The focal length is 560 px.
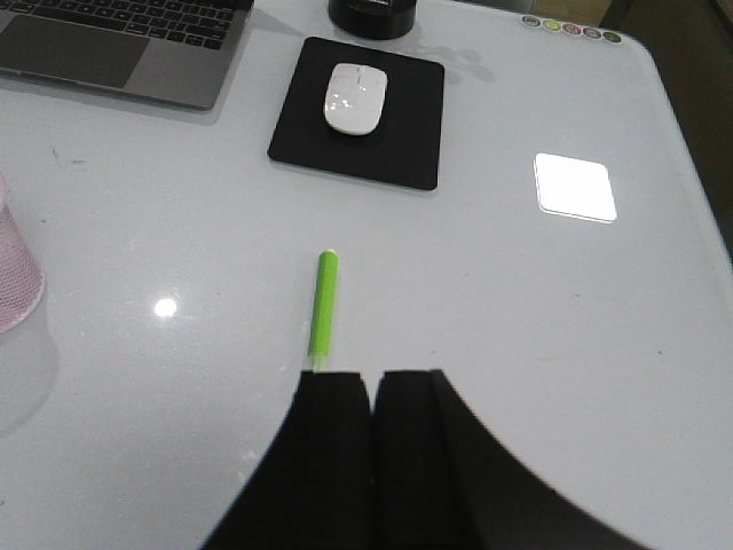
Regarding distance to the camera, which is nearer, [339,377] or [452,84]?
[339,377]

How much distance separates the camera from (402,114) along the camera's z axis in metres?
0.59

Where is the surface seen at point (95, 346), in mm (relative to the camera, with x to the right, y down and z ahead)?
(-186, 59, 395)

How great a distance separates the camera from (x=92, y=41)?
1.881 feet

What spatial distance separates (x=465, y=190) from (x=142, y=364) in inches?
12.78

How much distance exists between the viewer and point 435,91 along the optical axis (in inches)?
24.61

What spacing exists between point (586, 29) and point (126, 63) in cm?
57.9

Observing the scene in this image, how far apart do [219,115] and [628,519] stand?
479mm

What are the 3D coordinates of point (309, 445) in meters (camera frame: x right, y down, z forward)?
(-0.008, 0.029, 0.089)

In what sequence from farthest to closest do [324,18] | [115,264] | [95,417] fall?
[324,18] > [115,264] > [95,417]

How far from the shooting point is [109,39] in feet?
1.90

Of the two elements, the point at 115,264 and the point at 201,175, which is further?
the point at 201,175

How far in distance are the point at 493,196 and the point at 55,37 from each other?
46.3cm

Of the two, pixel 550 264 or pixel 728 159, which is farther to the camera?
pixel 728 159

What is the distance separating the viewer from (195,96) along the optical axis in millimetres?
550

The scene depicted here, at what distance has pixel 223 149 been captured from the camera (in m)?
0.53

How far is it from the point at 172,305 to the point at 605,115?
517 mm

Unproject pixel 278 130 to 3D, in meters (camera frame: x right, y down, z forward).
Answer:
(-0.082, -0.128, 0.549)

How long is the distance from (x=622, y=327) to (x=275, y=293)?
28.9 centimetres

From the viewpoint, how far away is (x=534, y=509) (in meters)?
0.07

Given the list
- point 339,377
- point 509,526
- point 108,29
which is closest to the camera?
point 509,526

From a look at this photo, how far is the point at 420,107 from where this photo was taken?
605mm

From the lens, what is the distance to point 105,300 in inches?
16.40
